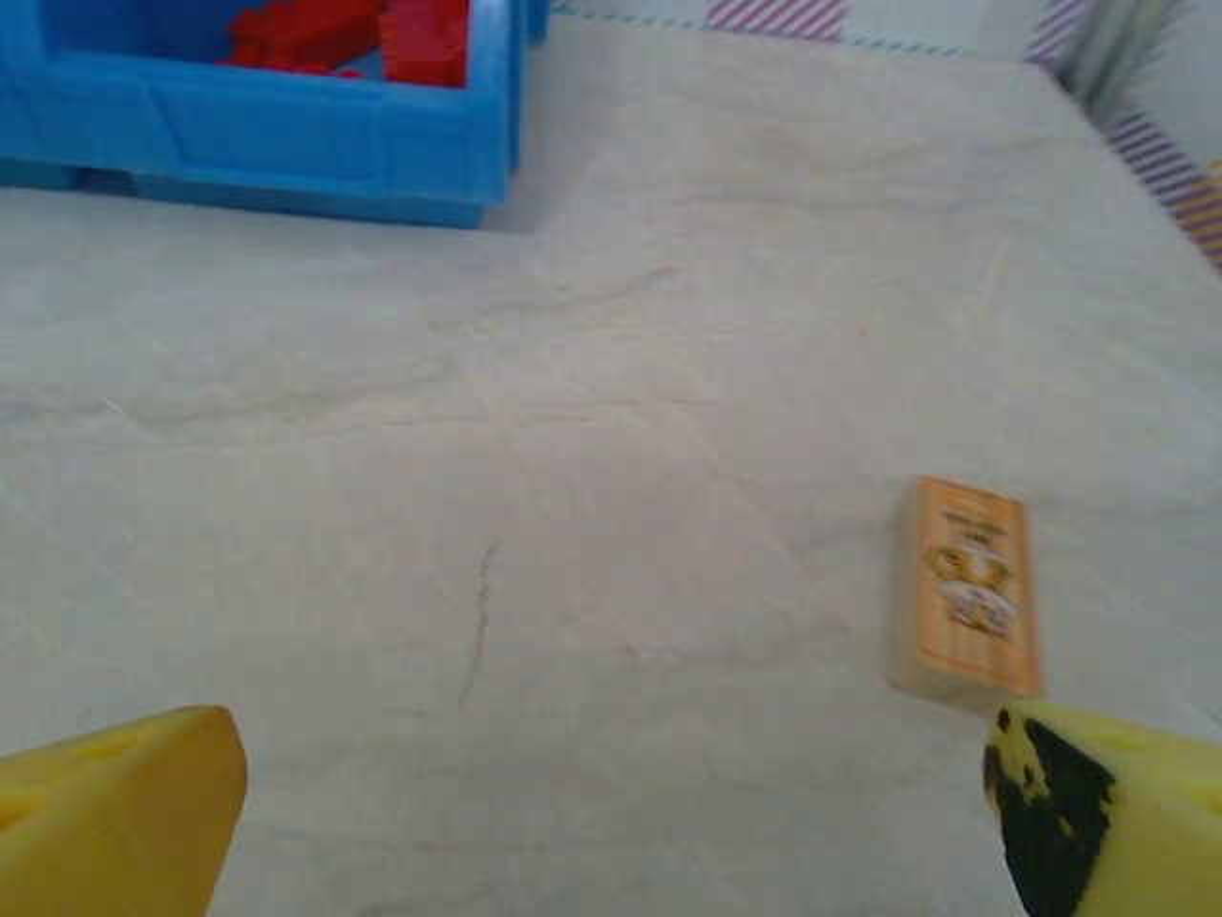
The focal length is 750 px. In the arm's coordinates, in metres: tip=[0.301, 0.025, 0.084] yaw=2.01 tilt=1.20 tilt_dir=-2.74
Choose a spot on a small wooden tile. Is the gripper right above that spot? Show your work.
Small wooden tile: pixel (970, 585)
Where the gripper would land: (574, 889)
Gap right in the image ≈ 0.095 m
Gap up in the image ≈ 0.066 m
Image right, in the arm's axes = (cos(yaw), sin(yaw)) = (cos(2.01), sin(2.01)) = (-0.425, 0.905)
Image up, in the arm's axes = (-sin(yaw), cos(yaw)) = (-0.905, -0.425)
Move = gap right × image right + gap up × image up = 0.095 × (-0.425, 0.905) + 0.066 × (-0.905, -0.425) = (-0.100, 0.058) m
Target = tip + move = (0.301, 0.025) + (-0.100, 0.058) = (0.201, 0.083) m
Distance to move = √((-0.100)² + 0.058²) = 0.116 m
Lined up (within 0.02 m)? 0.116 ≥ 0.02, so no
